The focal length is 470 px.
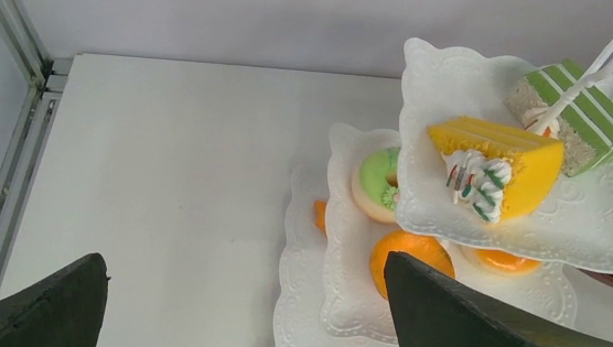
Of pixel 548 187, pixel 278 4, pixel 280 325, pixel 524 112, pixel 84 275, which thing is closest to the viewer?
pixel 84 275

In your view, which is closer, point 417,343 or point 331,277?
point 417,343

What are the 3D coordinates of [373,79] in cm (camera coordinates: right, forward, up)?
(8.6, 65.7, 12.4)

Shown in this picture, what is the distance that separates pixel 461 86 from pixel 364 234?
13.2cm

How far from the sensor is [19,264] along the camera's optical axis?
18.53 inches

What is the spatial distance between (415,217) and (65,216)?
411 mm

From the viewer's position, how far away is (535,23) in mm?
593

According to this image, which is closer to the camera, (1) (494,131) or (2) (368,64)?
(1) (494,131)

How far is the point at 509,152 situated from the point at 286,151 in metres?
0.36

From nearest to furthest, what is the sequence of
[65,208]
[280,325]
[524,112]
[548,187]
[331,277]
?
1. [548,187]
2. [524,112]
3. [331,277]
4. [280,325]
5. [65,208]

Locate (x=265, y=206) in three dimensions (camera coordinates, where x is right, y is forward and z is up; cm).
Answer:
(-4.9, 54.3, -3.8)

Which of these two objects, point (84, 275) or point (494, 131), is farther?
point (494, 131)

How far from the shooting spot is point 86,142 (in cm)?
55.4

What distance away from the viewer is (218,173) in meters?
0.56

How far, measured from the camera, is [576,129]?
11.37 inches

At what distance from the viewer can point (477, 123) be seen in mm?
295

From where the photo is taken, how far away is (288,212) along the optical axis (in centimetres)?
53.7

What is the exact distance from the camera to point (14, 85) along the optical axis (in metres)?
0.59

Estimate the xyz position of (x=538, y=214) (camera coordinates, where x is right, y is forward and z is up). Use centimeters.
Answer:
(13.0, 28.4, -2.4)

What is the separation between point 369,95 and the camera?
0.64 metres

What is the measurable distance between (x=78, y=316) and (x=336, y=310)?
0.25m

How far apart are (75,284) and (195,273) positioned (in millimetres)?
392

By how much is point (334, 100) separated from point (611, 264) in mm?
412
